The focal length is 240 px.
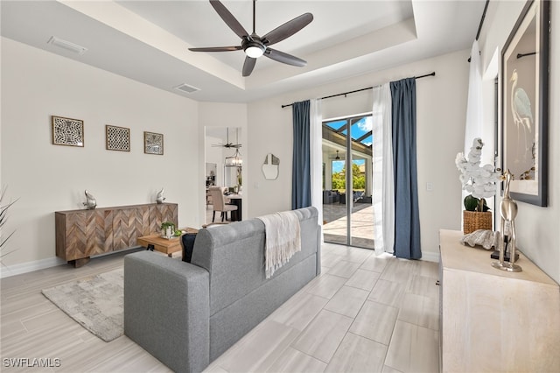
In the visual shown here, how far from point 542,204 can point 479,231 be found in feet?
1.93

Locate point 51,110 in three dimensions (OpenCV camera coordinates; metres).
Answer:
(-3.15, -1.04, 3.31)

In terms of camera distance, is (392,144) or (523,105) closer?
(523,105)

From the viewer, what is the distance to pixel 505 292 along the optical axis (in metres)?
1.05

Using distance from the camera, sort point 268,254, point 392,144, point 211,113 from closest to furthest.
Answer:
point 268,254
point 392,144
point 211,113

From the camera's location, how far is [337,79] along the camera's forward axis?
13.8 ft

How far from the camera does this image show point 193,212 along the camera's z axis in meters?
5.35

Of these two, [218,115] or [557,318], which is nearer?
[557,318]

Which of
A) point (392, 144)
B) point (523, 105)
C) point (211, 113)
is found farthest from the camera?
point (211, 113)

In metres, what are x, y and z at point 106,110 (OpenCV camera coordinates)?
(-2.81, -1.22, 3.89)

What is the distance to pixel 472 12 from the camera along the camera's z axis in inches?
99.5

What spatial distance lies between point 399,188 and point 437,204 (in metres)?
0.54

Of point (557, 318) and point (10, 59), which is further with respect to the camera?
point (10, 59)

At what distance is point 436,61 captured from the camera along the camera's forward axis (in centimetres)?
342

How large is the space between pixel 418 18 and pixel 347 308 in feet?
10.2

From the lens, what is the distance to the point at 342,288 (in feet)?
8.71

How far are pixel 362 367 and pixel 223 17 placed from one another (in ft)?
9.72

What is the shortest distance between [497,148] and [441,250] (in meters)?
1.46

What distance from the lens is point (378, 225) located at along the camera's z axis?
3.82m

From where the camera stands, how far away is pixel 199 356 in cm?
146

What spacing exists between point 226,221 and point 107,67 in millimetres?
4675

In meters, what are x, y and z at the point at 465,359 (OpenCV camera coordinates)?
(0.87, 0.81, 1.13)

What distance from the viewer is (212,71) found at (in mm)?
3979
